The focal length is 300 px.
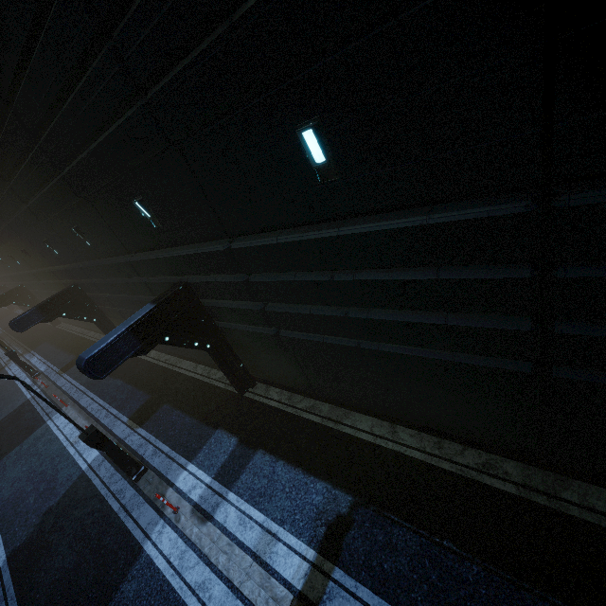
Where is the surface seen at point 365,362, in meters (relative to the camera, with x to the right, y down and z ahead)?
(1.48, 1.41, 7.23)

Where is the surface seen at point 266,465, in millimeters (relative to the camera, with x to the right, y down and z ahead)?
(-1072, 4777, 8914)

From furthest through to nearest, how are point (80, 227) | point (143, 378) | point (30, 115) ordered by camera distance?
1. point (143, 378)
2. point (80, 227)
3. point (30, 115)

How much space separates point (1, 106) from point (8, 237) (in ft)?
48.1

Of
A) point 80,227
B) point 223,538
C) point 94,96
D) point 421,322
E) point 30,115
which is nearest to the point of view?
point 421,322

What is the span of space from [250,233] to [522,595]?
8460 millimetres

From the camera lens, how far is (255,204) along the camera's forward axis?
6188 mm

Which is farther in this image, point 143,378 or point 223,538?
point 143,378

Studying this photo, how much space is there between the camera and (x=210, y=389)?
42.1 ft

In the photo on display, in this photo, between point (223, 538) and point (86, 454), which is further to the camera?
point (86, 454)

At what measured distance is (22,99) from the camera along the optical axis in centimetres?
802

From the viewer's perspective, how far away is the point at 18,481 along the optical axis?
12.8m

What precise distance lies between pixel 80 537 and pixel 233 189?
11.4 meters

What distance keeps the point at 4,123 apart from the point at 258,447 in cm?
1327

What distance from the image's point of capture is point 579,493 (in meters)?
5.83

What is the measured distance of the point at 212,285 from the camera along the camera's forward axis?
29.1 feet

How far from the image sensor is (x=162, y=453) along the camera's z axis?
35.9 ft

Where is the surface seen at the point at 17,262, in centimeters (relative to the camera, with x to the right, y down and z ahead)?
(-2308, -325, 2450)

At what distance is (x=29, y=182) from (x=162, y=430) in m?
10.7

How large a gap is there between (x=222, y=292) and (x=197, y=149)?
12.8 ft

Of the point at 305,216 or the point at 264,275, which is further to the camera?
the point at 264,275

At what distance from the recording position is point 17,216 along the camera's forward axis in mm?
15227

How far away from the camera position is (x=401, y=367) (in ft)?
21.8
